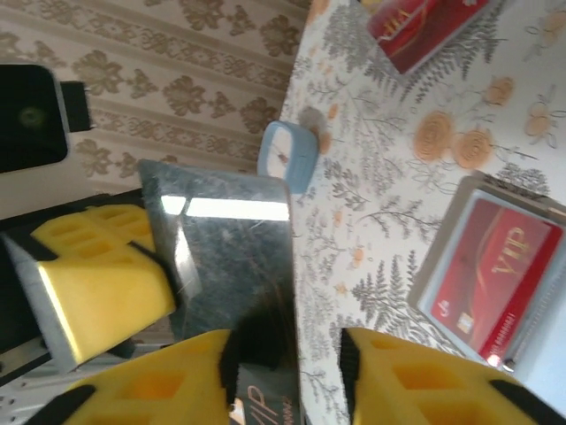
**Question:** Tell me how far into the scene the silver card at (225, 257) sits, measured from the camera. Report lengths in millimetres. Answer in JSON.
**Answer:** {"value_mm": 87}

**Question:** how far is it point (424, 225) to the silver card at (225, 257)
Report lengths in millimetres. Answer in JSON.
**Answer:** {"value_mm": 220}

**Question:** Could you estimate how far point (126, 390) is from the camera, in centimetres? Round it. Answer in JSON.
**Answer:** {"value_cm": 6}

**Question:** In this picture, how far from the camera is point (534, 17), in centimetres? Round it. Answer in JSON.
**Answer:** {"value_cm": 21}

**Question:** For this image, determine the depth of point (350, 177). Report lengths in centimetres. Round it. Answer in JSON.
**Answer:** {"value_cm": 37}

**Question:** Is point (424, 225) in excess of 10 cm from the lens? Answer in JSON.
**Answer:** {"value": true}

